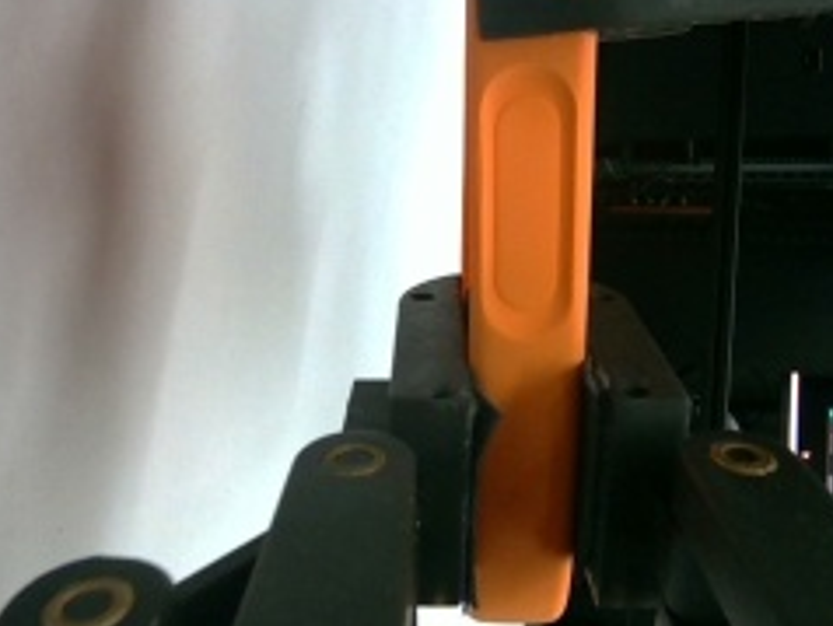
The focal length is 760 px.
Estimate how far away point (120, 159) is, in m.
0.137
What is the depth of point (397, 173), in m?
0.246
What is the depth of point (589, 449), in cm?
8.0
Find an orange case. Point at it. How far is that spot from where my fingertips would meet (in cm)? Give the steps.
Where the fingertips would meet: at (503, 354), depth ≈ 11.2 cm
Orange case: at (530, 78), depth ≈ 7.2 cm
Ahead = object depth - fingertip depth = 7.2 - 11.2 = -4.0 cm
Right of the fingertips ≈ -0.1 cm
Down from the fingertips ≈ -2.9 cm
Straight-line distance = √(ahead² + right² + down²) = √((-4.0)² + (-0.1)² + (-2.9)²) = 4.9 cm
